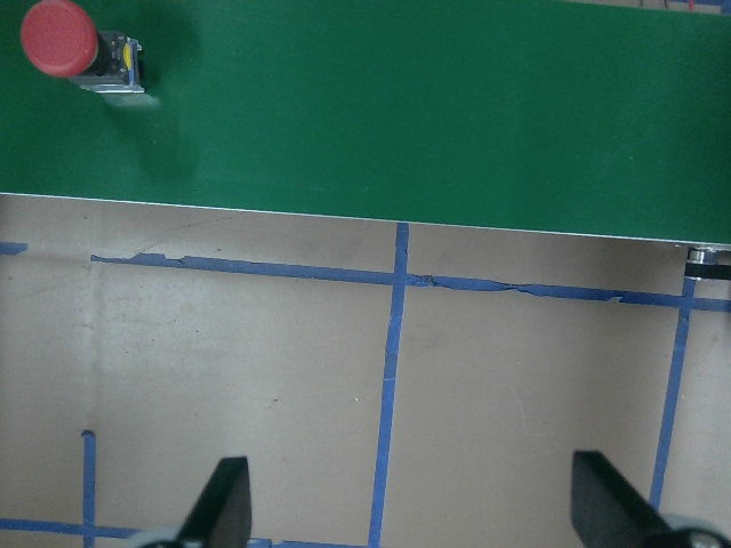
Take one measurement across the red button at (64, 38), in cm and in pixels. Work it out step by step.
Actual size ≈ 4.0 cm
Edge pixels: (22, 38), (97, 38)
Size in the image = 97 − 22 = 75 px
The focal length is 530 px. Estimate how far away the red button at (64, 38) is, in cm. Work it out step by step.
Depth = focal length × actual size ÷ size in the image = 530 × 4.0 ÷ 75 = 28.3 cm
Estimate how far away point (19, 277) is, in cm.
42.9
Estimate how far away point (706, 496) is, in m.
0.456
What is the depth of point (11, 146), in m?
0.348
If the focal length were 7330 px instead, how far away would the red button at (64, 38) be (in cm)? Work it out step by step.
Depth = focal length × actual size ÷ size in the image = 7330 × 4.0 ÷ 75 = 390.9 cm
